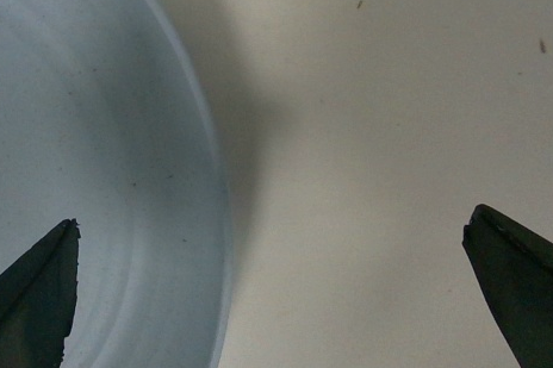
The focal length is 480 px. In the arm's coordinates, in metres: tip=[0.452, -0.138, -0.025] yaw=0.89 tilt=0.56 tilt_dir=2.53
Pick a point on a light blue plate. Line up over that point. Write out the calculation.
Light blue plate: pixel (16, 92)
Spot straight below the gripper: (244, 193)
Offset right in the image ≈ -0.068 m
Offset up in the image ≈ 0.030 m
Image right, in the arm's axes = (cos(yaw), sin(yaw)) = (cos(0.89), sin(0.89)) = (0.629, 0.777)
Image up, in the arm's axes = (-sin(yaw), cos(yaw)) = (-0.777, 0.629)
Move = offset right × image right + offset up × image up = -0.068 × (0.629, 0.777) + 0.030 × (-0.777, 0.629) = (-0.066, -0.034) m
Goal = tip + move = (0.452, -0.138) + (-0.066, -0.034) = (0.386, -0.172) m
Distance to move = √((-0.066)² + (-0.034)²) = 0.074 m
Lined up before the move (within 0.02 m)? 0.074 ≥ 0.02, so no
